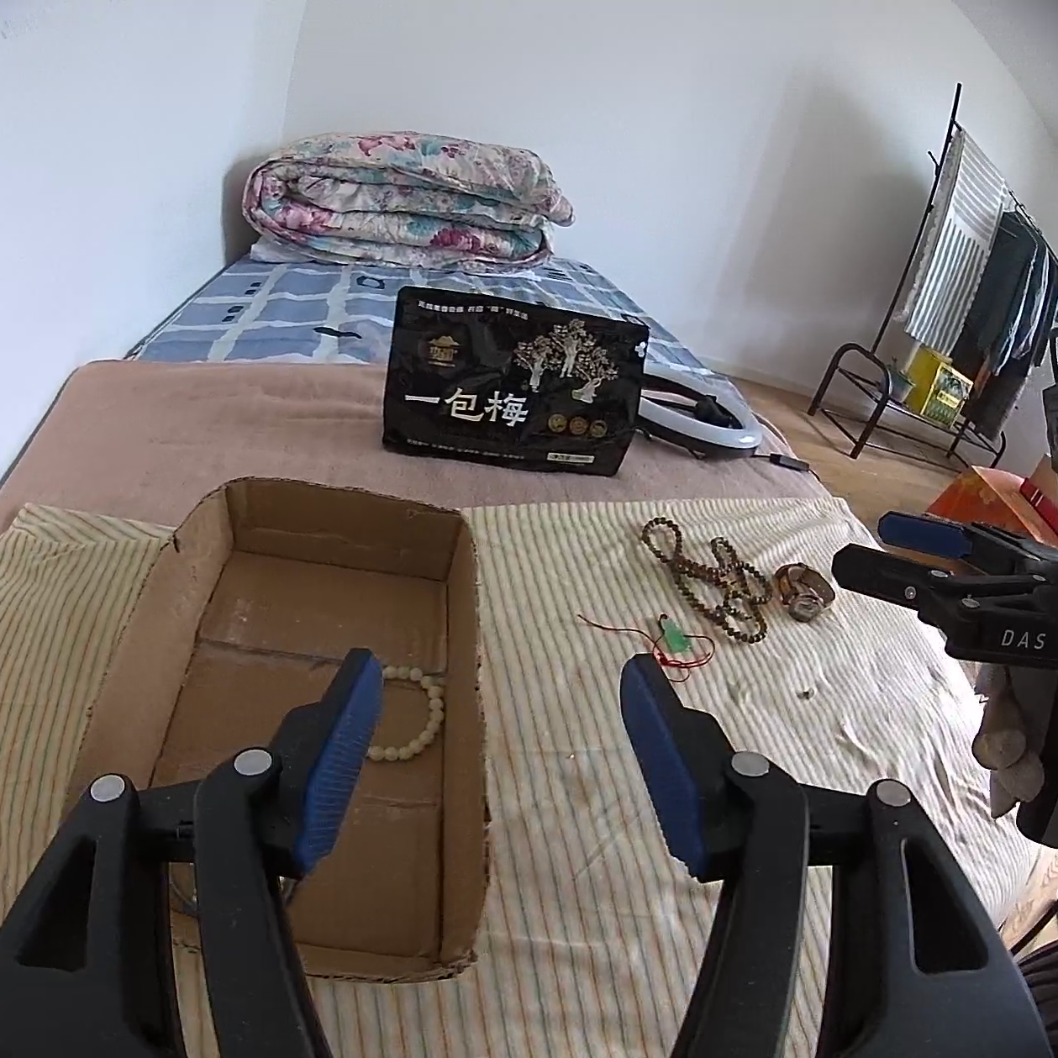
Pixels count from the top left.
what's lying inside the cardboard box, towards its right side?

a pale beaded bracelet

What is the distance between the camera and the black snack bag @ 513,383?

45.3 centimetres

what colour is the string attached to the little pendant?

red

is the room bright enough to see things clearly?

yes, it's well lit with soft daylight and most things are easy to make out.

